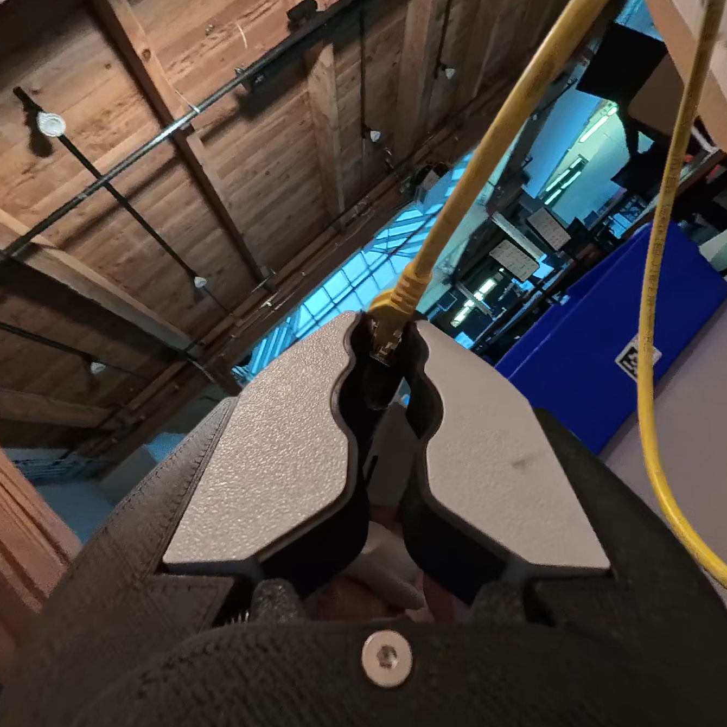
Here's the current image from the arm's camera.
So how far away from us is the blue box at pixel <605, 341> in this picture? In cm, please. Don't use digits.
thirty-nine centimetres
Roughly how far is the blue box at pixel <605, 341> from point <67, 616> in the actual scene? In cm, please. Don't use digits.
forty-two centimetres
What distance separates point <284, 415> from the camera? In cm, please. Don't use digits.
nine centimetres
